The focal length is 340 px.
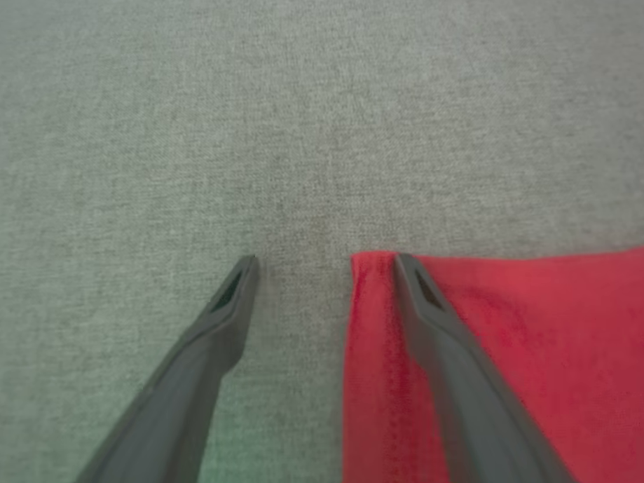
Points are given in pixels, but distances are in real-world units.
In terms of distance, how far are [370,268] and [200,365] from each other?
5.1 centimetres

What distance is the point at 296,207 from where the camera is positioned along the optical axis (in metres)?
0.102

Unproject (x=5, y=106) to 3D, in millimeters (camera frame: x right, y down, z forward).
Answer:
(-119, -51, 121)

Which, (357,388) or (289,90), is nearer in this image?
(357,388)

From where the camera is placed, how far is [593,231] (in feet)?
0.319

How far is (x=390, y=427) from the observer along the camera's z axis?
0.280ft

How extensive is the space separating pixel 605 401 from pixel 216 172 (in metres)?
0.130

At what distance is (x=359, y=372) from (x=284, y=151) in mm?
71

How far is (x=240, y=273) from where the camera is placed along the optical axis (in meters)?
0.091

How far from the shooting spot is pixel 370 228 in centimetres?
9.9

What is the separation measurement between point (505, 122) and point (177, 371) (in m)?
0.118

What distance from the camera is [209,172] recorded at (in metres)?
0.107

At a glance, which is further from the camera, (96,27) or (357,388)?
(96,27)

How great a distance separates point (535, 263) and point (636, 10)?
121 mm

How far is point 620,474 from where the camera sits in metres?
0.080

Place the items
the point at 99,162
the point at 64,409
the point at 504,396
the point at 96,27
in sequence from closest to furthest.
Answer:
the point at 504,396
the point at 64,409
the point at 99,162
the point at 96,27

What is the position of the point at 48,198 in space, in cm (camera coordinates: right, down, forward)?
(-9.0, -1.4, 10.7)

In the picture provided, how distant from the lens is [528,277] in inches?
3.83

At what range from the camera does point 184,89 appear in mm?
118

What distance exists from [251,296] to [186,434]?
38mm

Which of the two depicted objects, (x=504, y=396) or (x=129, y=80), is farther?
(x=129, y=80)

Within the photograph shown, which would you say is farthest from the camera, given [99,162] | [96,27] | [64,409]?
[96,27]

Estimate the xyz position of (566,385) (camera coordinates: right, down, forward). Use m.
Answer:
(0.067, 0.039, 0.087)
